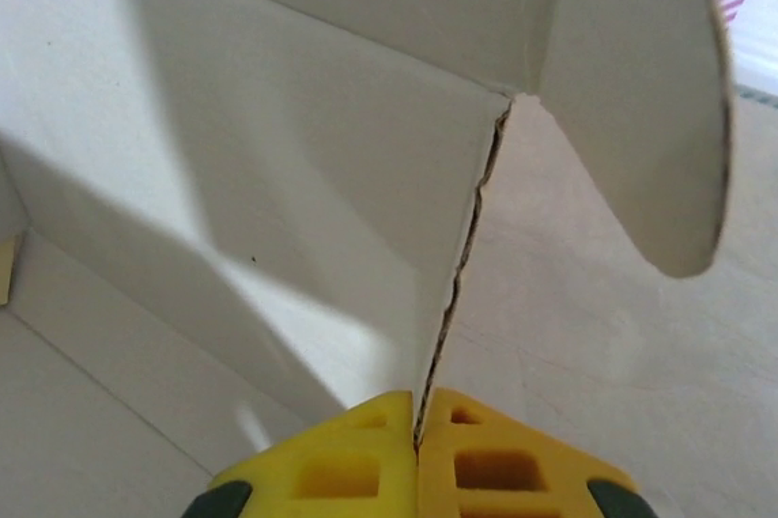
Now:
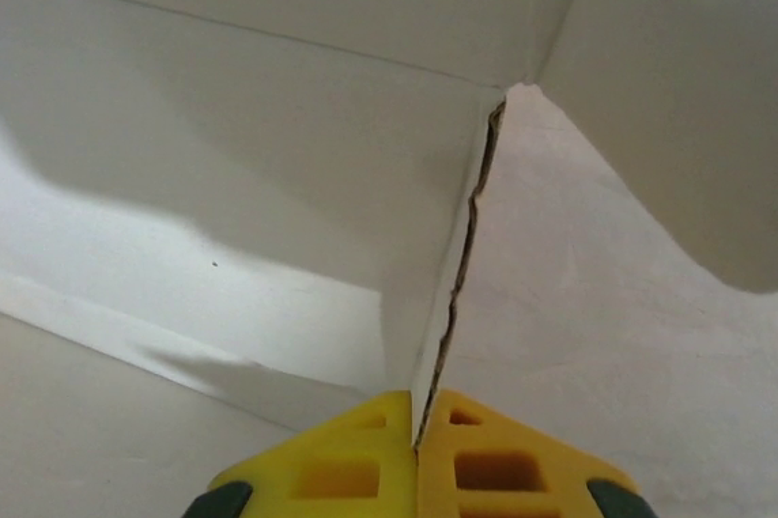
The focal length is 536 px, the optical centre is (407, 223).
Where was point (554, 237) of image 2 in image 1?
[646, 277]
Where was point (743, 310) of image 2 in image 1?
out of view
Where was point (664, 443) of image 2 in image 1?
[751, 488]
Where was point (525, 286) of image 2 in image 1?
[614, 313]
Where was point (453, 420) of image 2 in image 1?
on the gripper
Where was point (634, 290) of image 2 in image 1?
[725, 338]
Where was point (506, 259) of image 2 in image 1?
[597, 286]
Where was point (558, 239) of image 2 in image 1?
[650, 280]
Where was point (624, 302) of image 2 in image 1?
[714, 347]
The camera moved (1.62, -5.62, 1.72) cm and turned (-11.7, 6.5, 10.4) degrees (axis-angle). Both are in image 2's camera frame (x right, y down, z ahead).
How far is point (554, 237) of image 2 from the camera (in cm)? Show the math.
Same point in image 1: (646, 277)
Lens distortion: small
Without the rotation = (646, 277) rotated by (11.7, -6.5, -10.4) degrees = (574, 130)
Disparity in y = 130 - 237 = -107 px
Pixels from centre = 130 - 223 = -93 px
Depth = (focal length × move down - pixels from centre × move ahead) / disparity = (536 × (-5.62) - (-93) × 1.72) / (-107) = (-3012.32 - (-159.96)) / (-107) = -2852.36 / (-107) = 26.7 cm
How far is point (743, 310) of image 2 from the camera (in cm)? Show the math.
Same point in image 1: out of view, so can't triangulate
Depth by eye ≈ 25.3 cm
